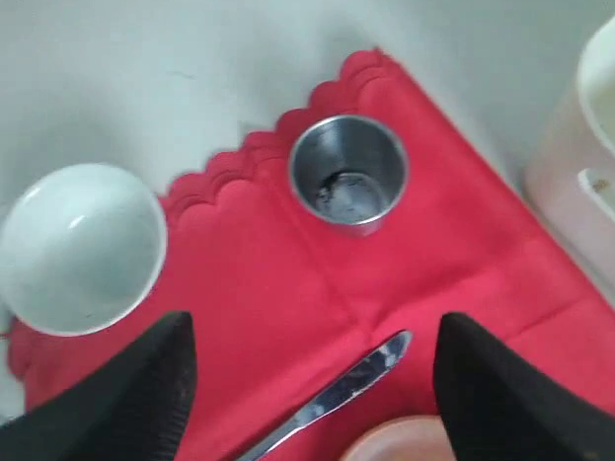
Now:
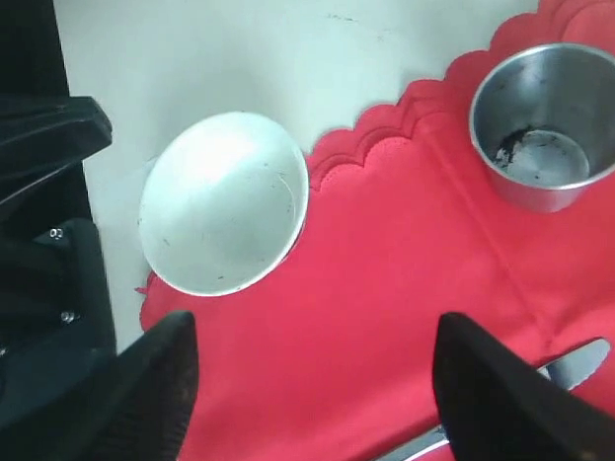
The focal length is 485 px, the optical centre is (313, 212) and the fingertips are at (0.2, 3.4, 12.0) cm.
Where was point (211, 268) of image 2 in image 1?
[78, 307]
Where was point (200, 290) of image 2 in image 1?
[70, 330]
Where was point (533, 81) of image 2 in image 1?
[335, 140]
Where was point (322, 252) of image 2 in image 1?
[184, 282]
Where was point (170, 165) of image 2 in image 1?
[26, 213]
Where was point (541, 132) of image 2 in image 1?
[350, 174]
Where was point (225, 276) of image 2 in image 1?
[93, 314]
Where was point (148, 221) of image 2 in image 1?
[7, 268]
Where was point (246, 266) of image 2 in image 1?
[113, 302]
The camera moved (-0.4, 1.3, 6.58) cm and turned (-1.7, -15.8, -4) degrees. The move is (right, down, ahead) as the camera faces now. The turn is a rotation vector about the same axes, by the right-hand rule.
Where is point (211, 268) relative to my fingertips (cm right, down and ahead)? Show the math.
In image 1: (78, 307)
Lens distortion: small, but the parallax is too slight for a reliable depth
Estimated depth ≈ 34.6 cm
Right of the camera = (x - centre x) · depth / focal length = (211 - 313) · 34.6 / 485 = -7.3 cm
Down from the camera = (y - centre y) · depth / focal length = (268 - 212) · 34.6 / 485 = 4.0 cm
Offset = (right, down, depth) - fingertips = (-7.3, 4.0, 34.6) - (0.2, 3.4, 12.0) = (-7.5, 0.6, 22.6) cm
Would closing now pinch that exact spot? no
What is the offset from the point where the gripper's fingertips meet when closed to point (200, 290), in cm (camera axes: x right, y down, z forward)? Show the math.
In image 1: (70, 330)
Lens distortion: small, but the parallax is too slight for a reliable depth
Estimated depth ≈ 30.3 cm
Right of the camera = (x - centre x) · depth / focal length = (200 - 313) · 30.3 / 485 = -7.1 cm
Down from the camera = (y - centre y) · depth / focal length = (290 - 212) · 30.3 / 485 = 4.9 cm
Offset = (right, down, depth) - fingertips = (-7.1, 4.9, 30.3) - (0.2, 3.4, 12.0) = (-7.3, 1.5, 18.3) cm
Would closing now pinch that exact spot? no
